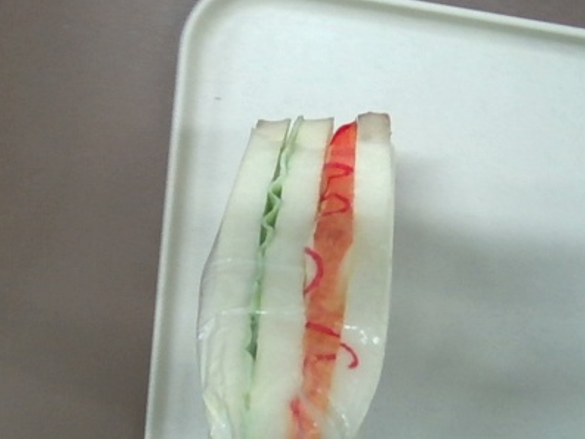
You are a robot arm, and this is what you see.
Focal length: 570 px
Pixel (95, 397) and pixel (383, 34): which is further from the camera? Answer in a sentence.
Checking pixel (95, 397) against pixel (383, 34), the farther from the camera turns out to be pixel (95, 397).

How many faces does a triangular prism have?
Five faces

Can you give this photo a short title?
A layered sandwich in clear wrap

How far is pixel (74, 139) from me, looking through this camera? Tell me briefly.
Pixel (74, 139) appears at a camera distance of 0.288 m.

Check which of pixel (16, 304) and the wedge at (299, 343) is farther from the camera. Answer in a sentence.
Of pixel (16, 304) and the wedge at (299, 343), the camera is farther from pixel (16, 304).

depth of pixel (321, 43)
Tell me briefly.
Pixel (321, 43) sits 0.262 m from the camera.

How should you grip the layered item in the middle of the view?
Hold it gently by its two outer sides so the layers aren't crushed.

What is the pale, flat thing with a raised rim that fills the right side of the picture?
A white tray

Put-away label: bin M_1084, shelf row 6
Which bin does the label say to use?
The label says to use bin M_1084.

